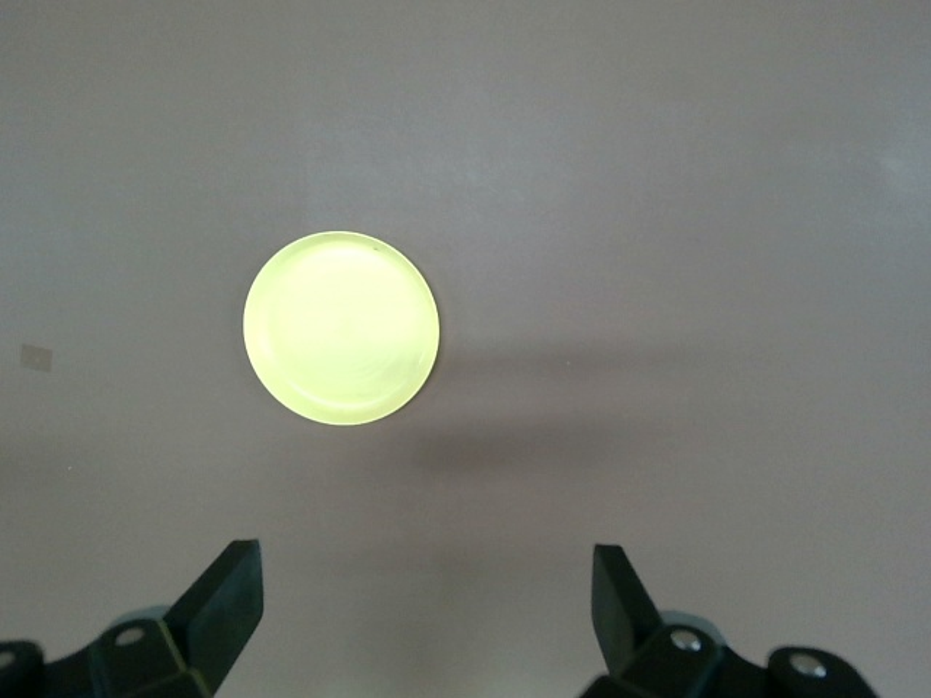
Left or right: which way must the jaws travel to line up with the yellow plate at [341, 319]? left
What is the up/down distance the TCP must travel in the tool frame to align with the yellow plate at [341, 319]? up 4.6 centimeters
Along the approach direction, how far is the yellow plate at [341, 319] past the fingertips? 39.2 centimeters
